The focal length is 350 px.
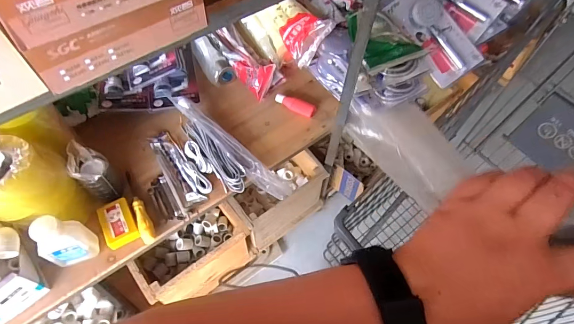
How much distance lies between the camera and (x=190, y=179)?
0.819m

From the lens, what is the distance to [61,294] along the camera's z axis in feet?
2.346

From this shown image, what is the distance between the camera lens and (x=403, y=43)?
915 millimetres

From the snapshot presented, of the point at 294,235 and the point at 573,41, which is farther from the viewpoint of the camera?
the point at 294,235

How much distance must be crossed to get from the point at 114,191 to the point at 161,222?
0.126 metres

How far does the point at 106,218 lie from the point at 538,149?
1029 millimetres

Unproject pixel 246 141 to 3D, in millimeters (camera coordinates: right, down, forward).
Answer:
(-108, -53, 917)

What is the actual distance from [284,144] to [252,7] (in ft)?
1.513

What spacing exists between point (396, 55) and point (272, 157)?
413mm

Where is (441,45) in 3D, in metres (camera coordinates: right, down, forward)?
(0.457, -0.342, 1.022)

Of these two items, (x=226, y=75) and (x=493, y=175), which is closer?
(x=493, y=175)

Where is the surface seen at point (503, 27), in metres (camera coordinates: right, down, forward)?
(0.719, -0.447, 1.149)

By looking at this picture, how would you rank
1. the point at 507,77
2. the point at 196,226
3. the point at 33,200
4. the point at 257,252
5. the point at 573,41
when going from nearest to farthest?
the point at 33,200
the point at 573,41
the point at 507,77
the point at 196,226
the point at 257,252

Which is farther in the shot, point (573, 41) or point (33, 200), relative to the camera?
point (573, 41)

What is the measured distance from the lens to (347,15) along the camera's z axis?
3.369 feet

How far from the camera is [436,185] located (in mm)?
250

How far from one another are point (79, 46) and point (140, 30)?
6.1cm

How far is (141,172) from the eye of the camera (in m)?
0.854

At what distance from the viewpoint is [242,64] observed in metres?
0.963

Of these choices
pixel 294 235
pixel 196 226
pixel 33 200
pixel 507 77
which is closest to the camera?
pixel 33 200

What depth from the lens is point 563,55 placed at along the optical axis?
0.785 metres

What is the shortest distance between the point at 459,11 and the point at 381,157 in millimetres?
1051

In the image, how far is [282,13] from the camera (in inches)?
40.57
